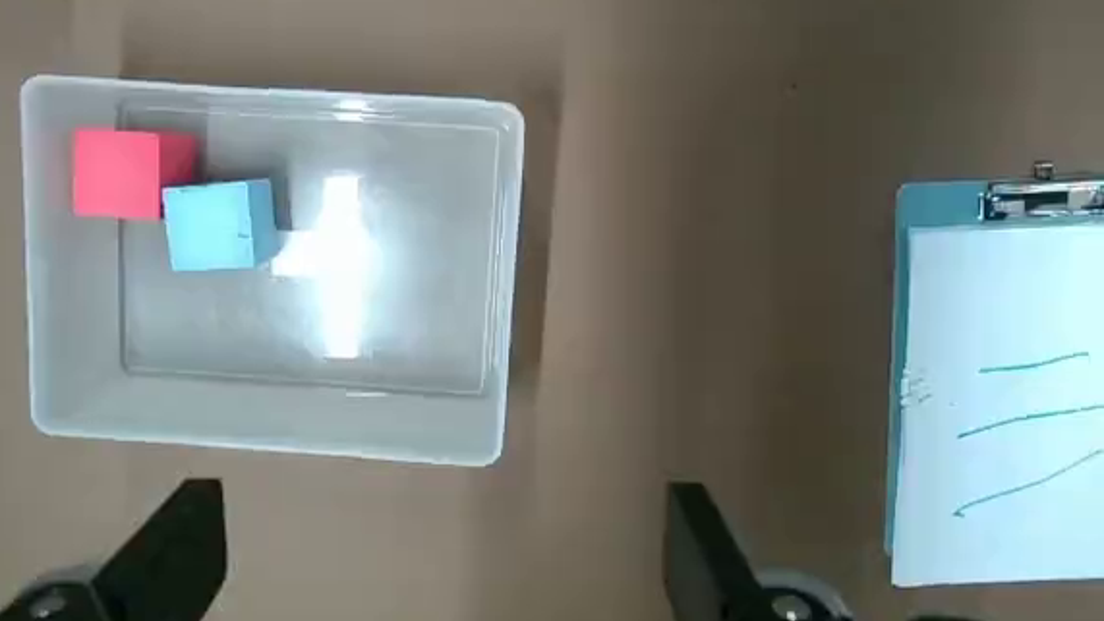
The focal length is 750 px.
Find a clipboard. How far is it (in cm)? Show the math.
Position in the image: (903, 356)
Edges: (994, 180), (994, 583)
Apparent size = 583 - 180 = 403 px
Actual size: about 33.3 cm
Distance = focal length * actual size / apparent size = 750 * 33.3 / 403 = 62.0 cm
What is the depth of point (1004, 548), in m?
0.611
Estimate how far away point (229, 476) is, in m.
0.615
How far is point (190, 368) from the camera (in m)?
0.601
